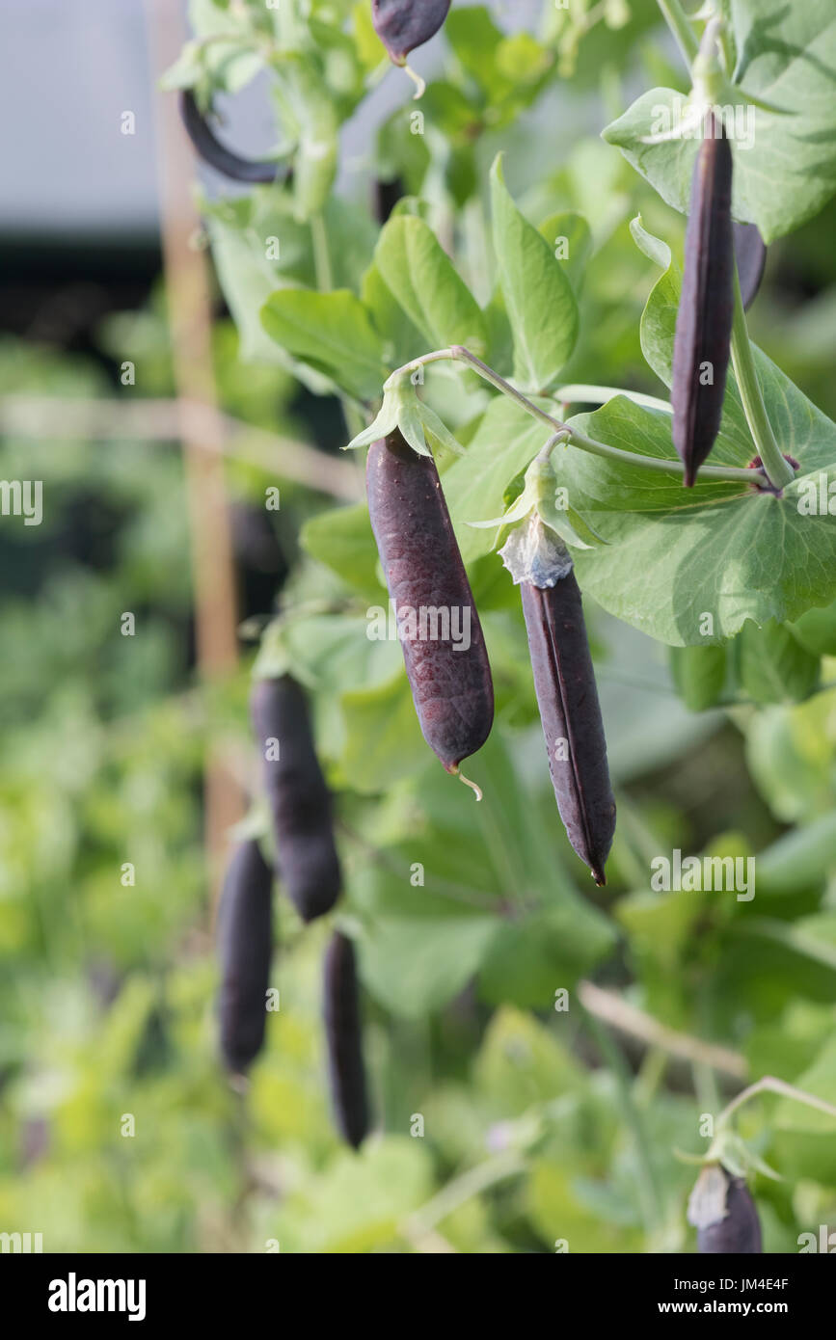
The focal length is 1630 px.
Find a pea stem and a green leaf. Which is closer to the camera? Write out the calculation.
Pea stem: pixel (568, 428), depth: about 34.6 cm
Green leaf: pixel (530, 292), depth: about 40.5 cm
Compare the depths: 34.6 < 40.5
Closer: pea stem
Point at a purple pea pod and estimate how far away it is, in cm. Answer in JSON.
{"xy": [704, 306], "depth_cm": 30.8}
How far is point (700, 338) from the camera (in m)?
0.309
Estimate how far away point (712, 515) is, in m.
0.392
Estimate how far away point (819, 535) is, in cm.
38.3
